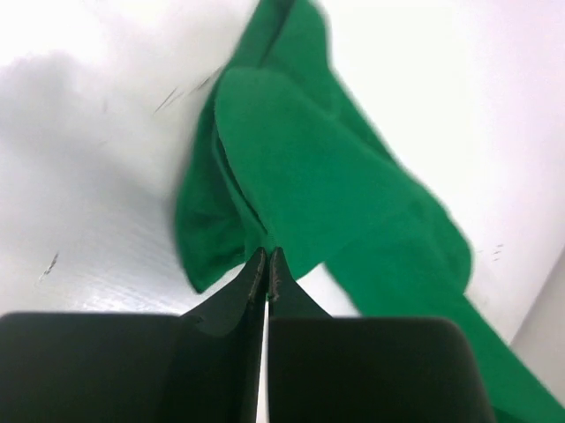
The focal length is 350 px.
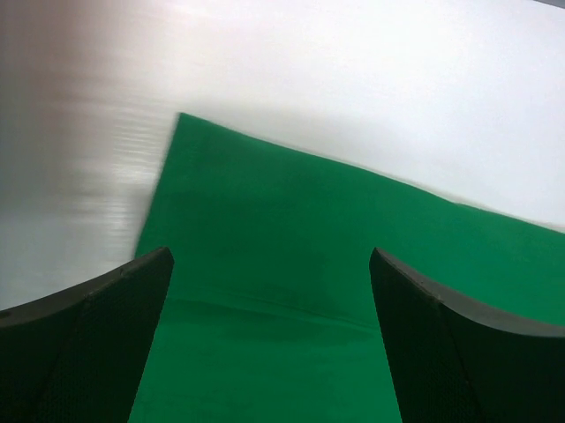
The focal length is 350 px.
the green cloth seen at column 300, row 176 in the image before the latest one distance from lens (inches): 9
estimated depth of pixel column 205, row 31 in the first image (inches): 7
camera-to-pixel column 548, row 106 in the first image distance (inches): 18
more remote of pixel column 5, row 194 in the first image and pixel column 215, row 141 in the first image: pixel column 215, row 141 in the first image
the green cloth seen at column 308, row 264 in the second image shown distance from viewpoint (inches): 9
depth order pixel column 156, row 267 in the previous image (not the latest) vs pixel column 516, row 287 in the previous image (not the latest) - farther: pixel column 516, row 287 in the previous image (not the latest)
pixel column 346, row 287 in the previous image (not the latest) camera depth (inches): 13
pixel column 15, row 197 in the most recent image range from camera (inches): 7
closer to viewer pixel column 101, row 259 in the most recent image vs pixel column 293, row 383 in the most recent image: pixel column 101, row 259 in the most recent image
